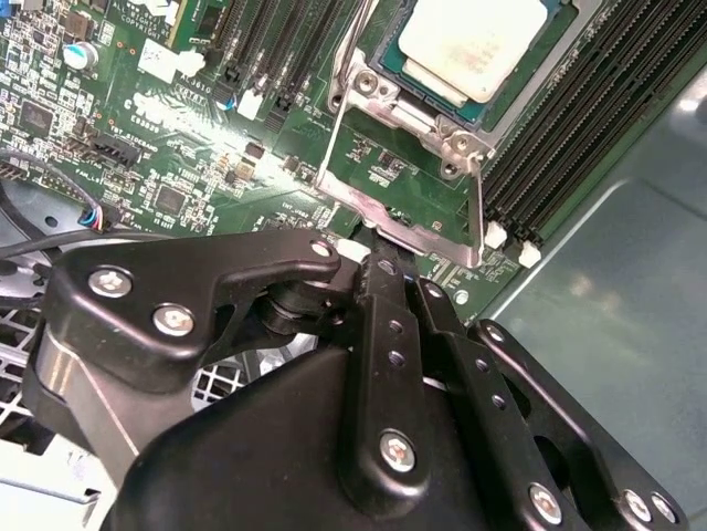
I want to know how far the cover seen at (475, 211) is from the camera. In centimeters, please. around 18.8 centimeters
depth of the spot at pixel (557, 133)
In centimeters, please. around 18.2 centimeters
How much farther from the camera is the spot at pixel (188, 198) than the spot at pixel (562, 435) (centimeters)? around 9.8 centimeters
